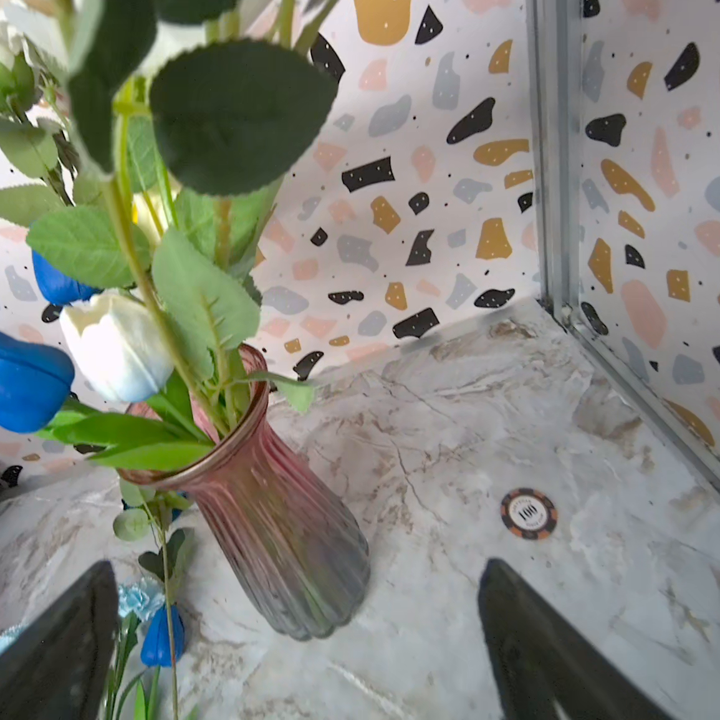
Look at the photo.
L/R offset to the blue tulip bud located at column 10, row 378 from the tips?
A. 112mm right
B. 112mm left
B.
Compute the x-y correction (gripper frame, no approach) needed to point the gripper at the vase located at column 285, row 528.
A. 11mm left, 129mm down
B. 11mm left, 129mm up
A.
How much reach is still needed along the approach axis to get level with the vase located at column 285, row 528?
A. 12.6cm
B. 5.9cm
A.
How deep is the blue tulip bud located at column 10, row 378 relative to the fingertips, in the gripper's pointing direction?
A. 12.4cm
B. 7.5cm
B.
